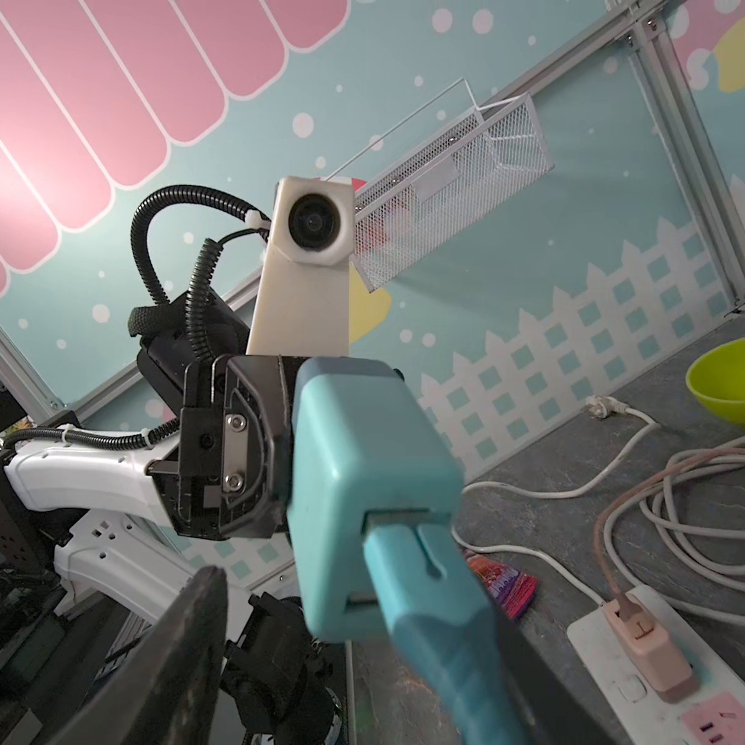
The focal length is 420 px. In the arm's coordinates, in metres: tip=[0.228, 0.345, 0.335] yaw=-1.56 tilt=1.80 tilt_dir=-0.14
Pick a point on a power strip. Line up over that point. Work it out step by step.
Power strip: pixel (721, 715)
Going straight down, the gripper lands at: (339, 598)
Gap right in the image ≈ 0.103 m
Gap up in the image ≈ 0.135 m (as if seen from straight overhead; perspective puts the point's pixel below the landing spot)
Image right, in the arm's axes = (cos(yaw), sin(yaw)) = (cos(-1.56), sin(-1.56)) = (0.011, -1.000)
Image up, in the arm's axes = (-sin(yaw), cos(yaw)) = (1.000, 0.011)
Move = gap right * image right + gap up * image up = 0.103 * (0.011, -1.000) + 0.135 * (1.000, 0.011) = (0.136, -0.102) m
Target = tip + move = (0.228, 0.345) + (0.136, -0.102) = (0.364, 0.243) m
Length of the move = sqrt(0.136^2 + (-0.102)^2) = 0.170 m
Lined up already (within 0.02 m)? 0.170 >= 0.02, so no
